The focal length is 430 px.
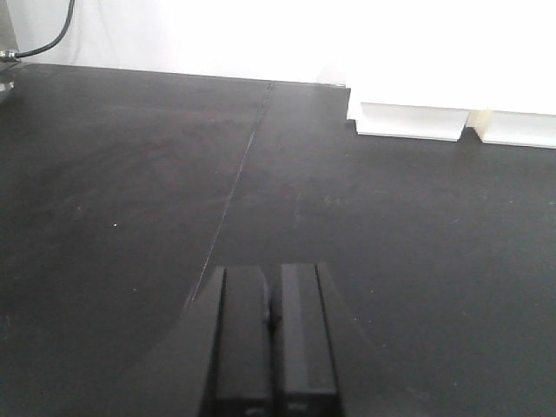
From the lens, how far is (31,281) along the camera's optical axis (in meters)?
0.33

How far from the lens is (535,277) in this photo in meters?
0.35

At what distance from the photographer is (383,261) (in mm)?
356

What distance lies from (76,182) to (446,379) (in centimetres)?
37.9

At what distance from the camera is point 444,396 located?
0.26 m

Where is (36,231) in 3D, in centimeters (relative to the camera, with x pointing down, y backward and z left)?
(3.7, -37.6, 20.3)

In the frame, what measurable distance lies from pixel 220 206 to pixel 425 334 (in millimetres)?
216

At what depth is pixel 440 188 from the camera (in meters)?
0.46

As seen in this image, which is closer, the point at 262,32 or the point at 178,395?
the point at 178,395

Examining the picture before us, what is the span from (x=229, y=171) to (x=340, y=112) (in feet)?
0.78

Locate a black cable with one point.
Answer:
[52, 43]

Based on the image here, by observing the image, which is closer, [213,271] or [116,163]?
[213,271]

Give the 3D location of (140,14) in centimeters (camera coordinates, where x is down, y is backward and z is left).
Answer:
(-30.1, -73.3, 21.8)

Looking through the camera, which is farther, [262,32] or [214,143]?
[262,32]

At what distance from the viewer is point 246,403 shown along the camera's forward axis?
0.232 feet

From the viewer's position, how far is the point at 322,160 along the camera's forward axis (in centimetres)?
50.7

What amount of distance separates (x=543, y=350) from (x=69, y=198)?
0.42 m

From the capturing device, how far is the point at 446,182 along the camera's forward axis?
18.49 inches
